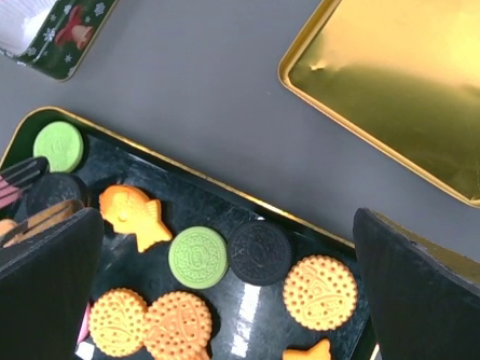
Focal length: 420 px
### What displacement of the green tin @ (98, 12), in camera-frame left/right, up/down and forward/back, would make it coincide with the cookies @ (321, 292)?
17.3 centimetres right, then 21.3 centimetres down, then 7.4 centimetres back

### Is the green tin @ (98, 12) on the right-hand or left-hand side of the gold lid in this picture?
left

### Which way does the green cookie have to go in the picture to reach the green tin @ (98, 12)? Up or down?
up

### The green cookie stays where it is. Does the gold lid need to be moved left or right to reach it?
left

